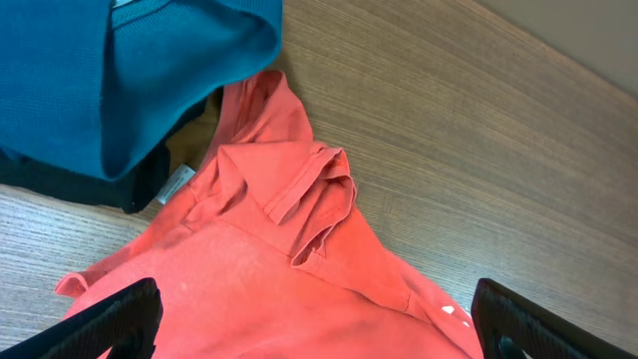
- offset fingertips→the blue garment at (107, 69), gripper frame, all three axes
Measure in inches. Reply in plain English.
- Expressed in the hand's own frame, the displacement to the blue garment is 4.0 inches left, 2.1 inches up and 3.5 inches forward.
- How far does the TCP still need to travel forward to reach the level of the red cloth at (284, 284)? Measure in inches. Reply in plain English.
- The forward offset of the red cloth from the gripper's fingertips along the gripper's pointing direction is 4.7 inches.
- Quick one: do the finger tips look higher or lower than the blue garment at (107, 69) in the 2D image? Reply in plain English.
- In the 2D image, the finger tips appear lower than the blue garment at (107, 69).
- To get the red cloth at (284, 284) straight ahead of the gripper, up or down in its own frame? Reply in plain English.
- In the gripper's own frame, the vertical direction toward the red cloth at (284, 284) is down.
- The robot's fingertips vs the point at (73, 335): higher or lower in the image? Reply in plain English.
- The robot's fingertips are higher in the image.
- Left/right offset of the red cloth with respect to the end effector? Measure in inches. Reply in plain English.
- Compared with the fingertips, the red cloth sits off to the side by 1.1 inches left.
